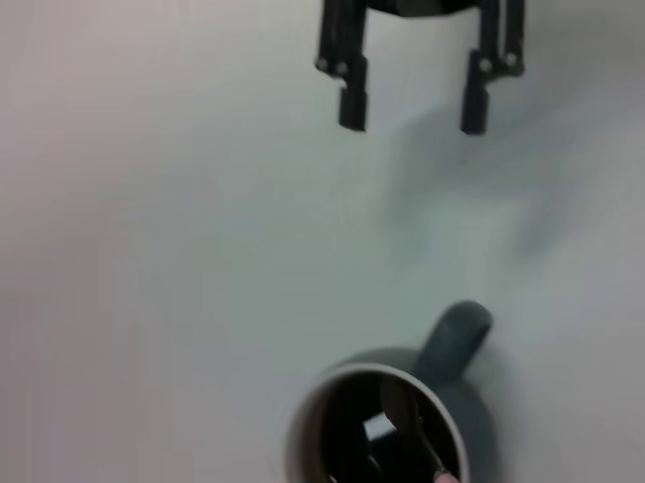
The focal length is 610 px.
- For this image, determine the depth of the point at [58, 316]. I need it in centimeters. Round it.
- approximately 43 cm
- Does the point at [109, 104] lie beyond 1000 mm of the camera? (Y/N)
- N
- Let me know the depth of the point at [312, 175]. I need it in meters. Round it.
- approximately 0.38 m
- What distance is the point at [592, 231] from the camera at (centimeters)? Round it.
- approximately 32 cm
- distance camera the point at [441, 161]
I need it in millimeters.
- approximately 352 mm
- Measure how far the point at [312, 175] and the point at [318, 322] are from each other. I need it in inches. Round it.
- approximately 4 in
